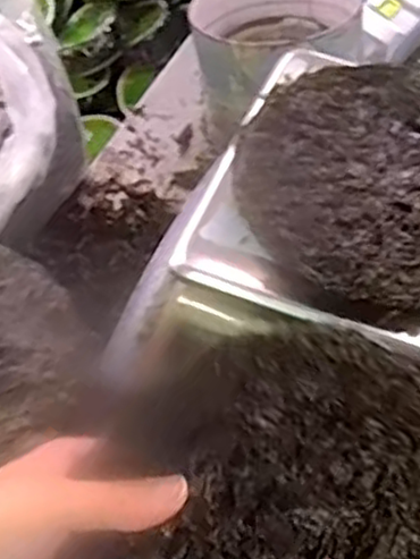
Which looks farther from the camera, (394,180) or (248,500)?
(394,180)

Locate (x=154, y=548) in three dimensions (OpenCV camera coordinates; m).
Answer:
(-0.024, 0.119, 0.346)

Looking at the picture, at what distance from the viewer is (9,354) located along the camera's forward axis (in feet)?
1.453

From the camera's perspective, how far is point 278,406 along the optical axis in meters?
0.353

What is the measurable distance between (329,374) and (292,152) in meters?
0.226

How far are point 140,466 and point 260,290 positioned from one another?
21.2 cm

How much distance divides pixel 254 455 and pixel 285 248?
0.612 feet

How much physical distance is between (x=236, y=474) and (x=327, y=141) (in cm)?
28.4

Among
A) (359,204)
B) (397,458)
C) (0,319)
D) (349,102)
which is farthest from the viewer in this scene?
(349,102)

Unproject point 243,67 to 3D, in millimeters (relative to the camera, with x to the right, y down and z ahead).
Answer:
(35, -220, 826)

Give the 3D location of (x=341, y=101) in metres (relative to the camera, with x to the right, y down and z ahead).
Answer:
(0.097, -0.131, 0.579)

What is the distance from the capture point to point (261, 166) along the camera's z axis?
0.534 metres

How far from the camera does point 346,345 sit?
35.9cm

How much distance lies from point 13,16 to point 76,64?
871 mm

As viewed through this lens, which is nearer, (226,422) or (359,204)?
(226,422)

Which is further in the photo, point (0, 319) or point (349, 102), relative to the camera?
point (349, 102)

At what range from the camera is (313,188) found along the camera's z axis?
0.529 m

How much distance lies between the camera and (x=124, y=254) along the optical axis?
0.853 metres

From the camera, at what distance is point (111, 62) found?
1.747m

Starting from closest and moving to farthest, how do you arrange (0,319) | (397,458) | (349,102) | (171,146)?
1. (397,458)
2. (0,319)
3. (349,102)
4. (171,146)

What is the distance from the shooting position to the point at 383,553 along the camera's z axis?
15.28 inches

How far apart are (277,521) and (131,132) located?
0.709 m

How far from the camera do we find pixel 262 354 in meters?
0.338
